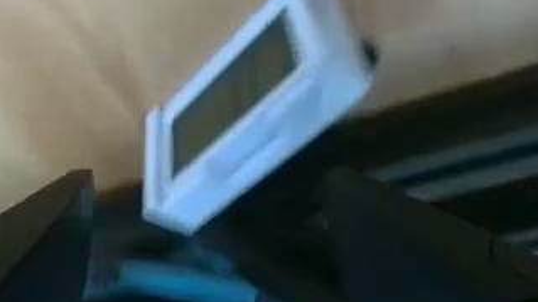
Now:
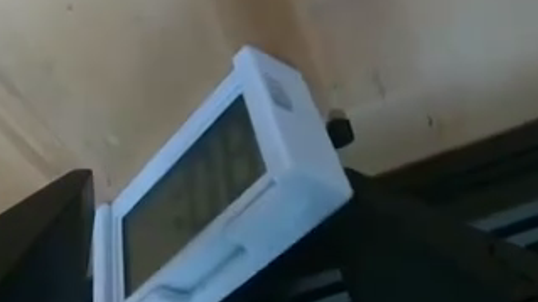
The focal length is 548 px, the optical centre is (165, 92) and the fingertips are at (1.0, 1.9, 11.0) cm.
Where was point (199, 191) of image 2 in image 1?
[243, 92]
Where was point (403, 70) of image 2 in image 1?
[428, 6]
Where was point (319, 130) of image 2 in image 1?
[352, 43]
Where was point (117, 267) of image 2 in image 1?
[166, 156]
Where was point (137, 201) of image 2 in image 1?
[186, 104]
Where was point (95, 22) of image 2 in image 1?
out of view
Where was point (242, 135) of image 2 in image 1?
[283, 44]
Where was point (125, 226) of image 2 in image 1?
[175, 125]
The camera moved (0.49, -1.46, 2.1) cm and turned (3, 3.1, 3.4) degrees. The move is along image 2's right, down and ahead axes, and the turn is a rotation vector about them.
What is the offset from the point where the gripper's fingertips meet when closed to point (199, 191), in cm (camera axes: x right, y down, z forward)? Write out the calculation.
In image 1: (243, 92)
Lens distortion: small
Corrected for the turn = (243, 92) rotated by (-3, -3.1, -3.4) degrees = (214, 117)
Shift in y = 117 - 191 = -74 px
Pixels from centre = 117 - 92 = 25 px
Depth = (focal length * move down - pixels from centre * move ahead) / shift = (548 * (-1.46) - 25 * 2.1) / (-74) = (-800.08 - 52.5) / (-74) = -852.58 / (-74) = 11.5 cm
Right of the camera = (x - centre x) * depth / focal length = (199 - 165) * 11.5 / 548 = 0.7 cm
Down from the camera = (y - centre y) * depth / focal length = (191 - 92) * 11.5 / 548 = 2.1 cm
Offset = (right, down, depth) - fingertips = (0.7, 2.1, 11.5) - (1.0, 1.9, 11.0) = (-0.3, 0.2, 0.5) cm
Between the fingers? yes
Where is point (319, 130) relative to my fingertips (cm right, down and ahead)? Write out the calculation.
In image 1: (352, 43)
Lens distortion: small
Corrected for the turn = (352, 43) rotated by (-3, -3.1, -3.4) degrees = (317, 62)
Shift in y = 62 - 130 = -68 px
Pixels from centre = 62 - 92 = -30 px
Depth = (focal length * move down - pixels from centre * move ahead) / shift = (548 * (-1.46) - (-30) * 2.1) / (-68) = (-800.08 - (-63)) / (-68) = -737.08 / (-68) = 10.8 cm
Right of the camera = (x - centre x) * depth / focal length = (319 - 165) * 10.8 / 548 = 3.0 cm
Down from the camera = (y - centre y) * depth / focal length = (130 - 92) * 10.8 / 548 = 0.7 cm
Offset = (right, down, depth) - fingertips = (3.0, 0.7, 10.8) - (1.0, 1.9, 11.0) = (2.0, -1.2, -0.2) cm
Between the fingers? maybe
